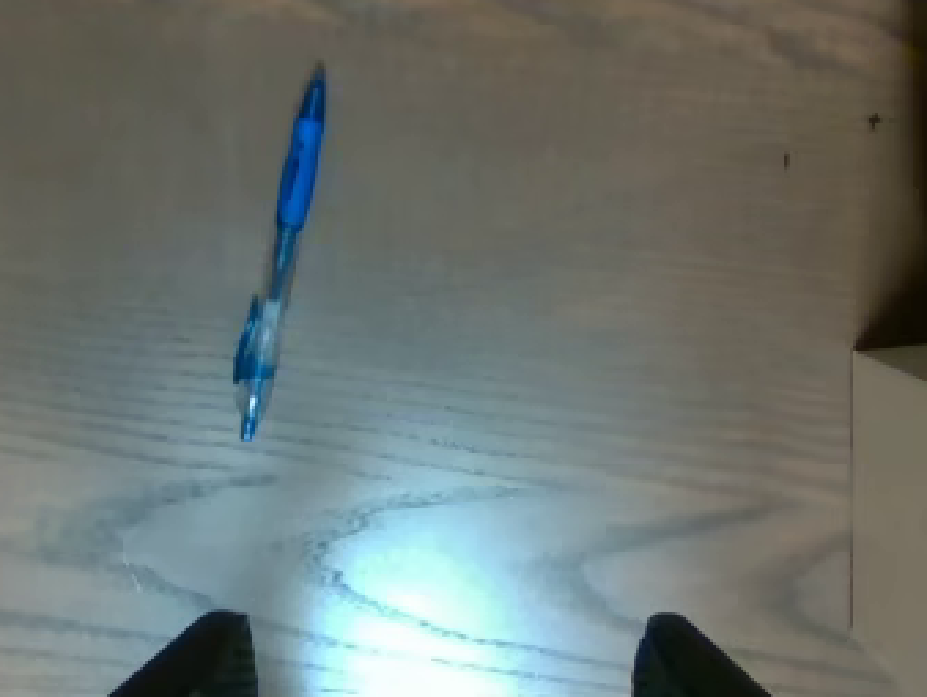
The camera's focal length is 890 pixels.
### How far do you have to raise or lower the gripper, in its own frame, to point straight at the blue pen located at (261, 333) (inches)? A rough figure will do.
3 in down

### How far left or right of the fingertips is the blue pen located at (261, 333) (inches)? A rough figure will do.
3 in left

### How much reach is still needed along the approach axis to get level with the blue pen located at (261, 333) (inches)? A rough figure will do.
10 in

